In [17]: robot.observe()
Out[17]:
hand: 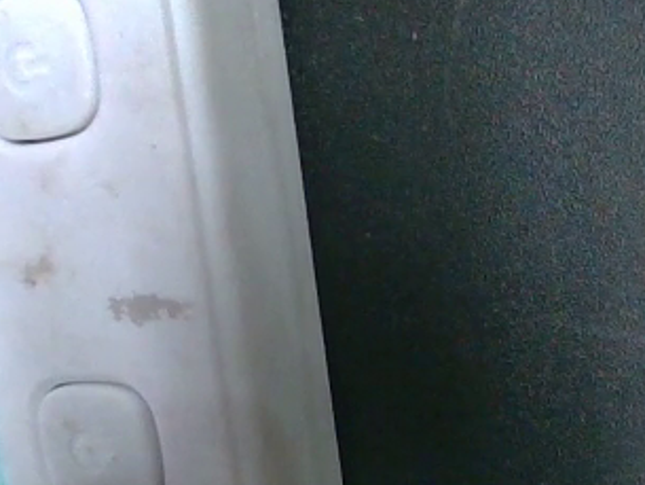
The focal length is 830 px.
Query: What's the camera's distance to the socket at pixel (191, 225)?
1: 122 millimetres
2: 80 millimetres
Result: 2
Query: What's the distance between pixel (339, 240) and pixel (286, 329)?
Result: 21 millimetres.
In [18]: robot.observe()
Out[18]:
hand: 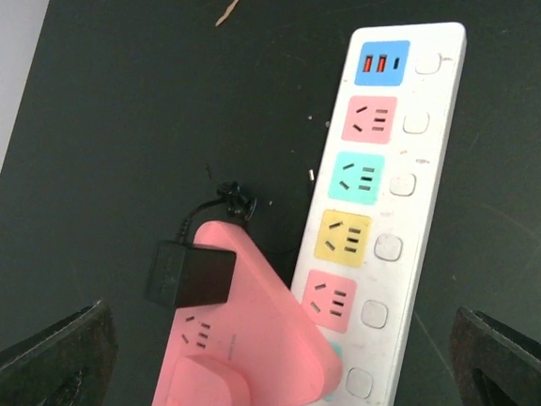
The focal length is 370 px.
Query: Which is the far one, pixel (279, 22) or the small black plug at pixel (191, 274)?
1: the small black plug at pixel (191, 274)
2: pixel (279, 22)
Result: 2
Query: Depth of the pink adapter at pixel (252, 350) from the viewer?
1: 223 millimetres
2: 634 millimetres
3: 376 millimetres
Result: 1
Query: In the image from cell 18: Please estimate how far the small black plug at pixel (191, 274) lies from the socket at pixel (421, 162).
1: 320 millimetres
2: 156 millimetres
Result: 2
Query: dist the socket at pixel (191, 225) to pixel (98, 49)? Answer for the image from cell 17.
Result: 19 millimetres.
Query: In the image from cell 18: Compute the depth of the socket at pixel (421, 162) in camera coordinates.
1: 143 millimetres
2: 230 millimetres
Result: 2
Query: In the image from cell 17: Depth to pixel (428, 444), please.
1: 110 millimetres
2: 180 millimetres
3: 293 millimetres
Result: 1
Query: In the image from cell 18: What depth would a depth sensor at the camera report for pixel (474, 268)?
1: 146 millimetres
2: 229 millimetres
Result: 2
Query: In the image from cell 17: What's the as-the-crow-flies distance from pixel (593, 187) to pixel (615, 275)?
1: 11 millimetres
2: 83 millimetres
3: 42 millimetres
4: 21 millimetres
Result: 1
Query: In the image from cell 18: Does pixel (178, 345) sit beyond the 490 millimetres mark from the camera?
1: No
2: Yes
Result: 1
